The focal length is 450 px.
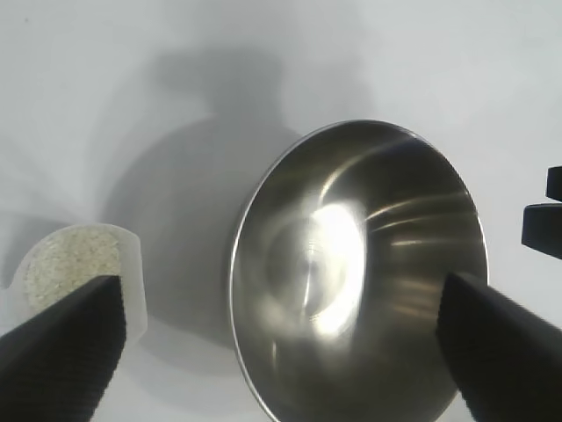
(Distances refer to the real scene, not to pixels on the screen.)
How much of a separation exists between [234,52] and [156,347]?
0.235m

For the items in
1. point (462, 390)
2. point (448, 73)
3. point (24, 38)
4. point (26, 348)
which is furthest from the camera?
point (448, 73)

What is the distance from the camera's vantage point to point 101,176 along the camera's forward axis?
31.7cm

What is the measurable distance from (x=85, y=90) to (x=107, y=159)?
4.9 cm

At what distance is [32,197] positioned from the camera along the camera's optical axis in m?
0.297

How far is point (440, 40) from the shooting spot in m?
0.482

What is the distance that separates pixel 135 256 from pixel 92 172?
2.55 inches

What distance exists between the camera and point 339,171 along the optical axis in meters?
0.342

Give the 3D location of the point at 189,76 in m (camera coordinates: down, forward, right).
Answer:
(-0.094, 0.351, -0.075)

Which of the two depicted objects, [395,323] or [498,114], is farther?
[498,114]

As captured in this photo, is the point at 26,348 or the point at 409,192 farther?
the point at 409,192

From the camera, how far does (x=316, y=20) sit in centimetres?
41.1

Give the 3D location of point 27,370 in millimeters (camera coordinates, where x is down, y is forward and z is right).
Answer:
(30, 80, -45)

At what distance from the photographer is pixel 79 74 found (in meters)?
0.314

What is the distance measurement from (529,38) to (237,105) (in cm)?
40.1

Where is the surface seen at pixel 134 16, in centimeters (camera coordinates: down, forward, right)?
(-13.4, 33.4, -11.1)

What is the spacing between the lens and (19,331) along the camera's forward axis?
0.296 feet

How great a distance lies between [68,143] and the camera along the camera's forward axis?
308 mm

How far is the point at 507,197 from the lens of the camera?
0.508 meters

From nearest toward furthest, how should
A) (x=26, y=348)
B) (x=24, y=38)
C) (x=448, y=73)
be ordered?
1. (x=26, y=348)
2. (x=24, y=38)
3. (x=448, y=73)

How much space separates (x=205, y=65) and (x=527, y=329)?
0.318 meters

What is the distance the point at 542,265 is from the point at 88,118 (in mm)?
498

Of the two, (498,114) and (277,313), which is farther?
(498,114)
